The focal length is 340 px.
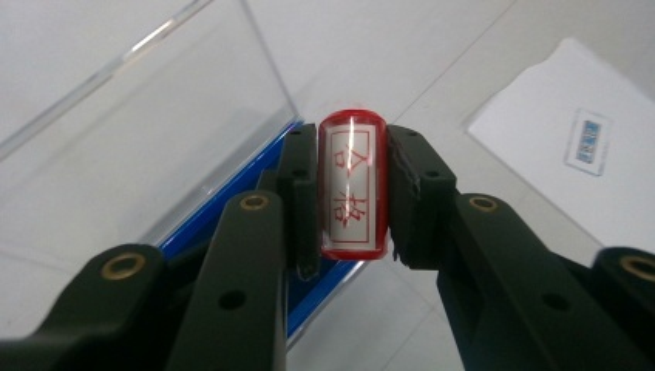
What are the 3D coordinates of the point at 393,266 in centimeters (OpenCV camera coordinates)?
(3.8, 4.7, 19.6)

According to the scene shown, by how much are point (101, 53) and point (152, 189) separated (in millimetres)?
104

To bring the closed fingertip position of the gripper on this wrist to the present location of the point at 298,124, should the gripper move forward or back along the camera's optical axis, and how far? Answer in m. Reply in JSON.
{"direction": "forward", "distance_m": 0.090}

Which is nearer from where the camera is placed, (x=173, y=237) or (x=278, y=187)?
(x=278, y=187)

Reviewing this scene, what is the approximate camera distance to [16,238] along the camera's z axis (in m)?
0.191

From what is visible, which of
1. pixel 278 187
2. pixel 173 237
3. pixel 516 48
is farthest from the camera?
pixel 516 48

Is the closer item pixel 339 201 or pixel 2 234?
pixel 339 201

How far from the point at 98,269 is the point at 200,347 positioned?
29 millimetres

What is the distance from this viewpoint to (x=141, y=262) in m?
0.064

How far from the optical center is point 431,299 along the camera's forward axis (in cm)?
19.2

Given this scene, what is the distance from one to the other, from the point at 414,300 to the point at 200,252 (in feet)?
0.486

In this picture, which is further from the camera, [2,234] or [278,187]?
[2,234]

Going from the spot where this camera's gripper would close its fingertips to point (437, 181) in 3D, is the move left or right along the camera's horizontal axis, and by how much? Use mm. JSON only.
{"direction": "right", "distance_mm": 22}

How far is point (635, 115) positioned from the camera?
0.224 m

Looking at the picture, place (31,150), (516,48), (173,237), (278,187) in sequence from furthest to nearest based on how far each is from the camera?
(516,48) → (31,150) → (173,237) → (278,187)

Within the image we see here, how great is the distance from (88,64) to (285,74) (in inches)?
5.13

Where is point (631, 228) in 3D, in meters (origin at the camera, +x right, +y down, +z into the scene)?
(0.188, 0.026, 0.206)

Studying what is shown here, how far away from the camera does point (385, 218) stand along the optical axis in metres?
0.101

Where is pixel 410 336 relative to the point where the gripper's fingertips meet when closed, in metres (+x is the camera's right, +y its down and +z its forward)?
(0.041, 0.089, 0.079)

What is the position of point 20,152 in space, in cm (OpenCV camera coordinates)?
(-18.8, -2.0, 20.3)

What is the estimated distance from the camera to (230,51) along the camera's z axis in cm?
22.7

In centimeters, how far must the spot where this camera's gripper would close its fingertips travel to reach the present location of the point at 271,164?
9.4

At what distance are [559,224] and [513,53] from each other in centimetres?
12.1

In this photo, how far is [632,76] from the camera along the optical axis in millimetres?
233

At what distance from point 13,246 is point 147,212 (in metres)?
0.075

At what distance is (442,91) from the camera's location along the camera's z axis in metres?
0.225

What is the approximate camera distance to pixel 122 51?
0.224 meters
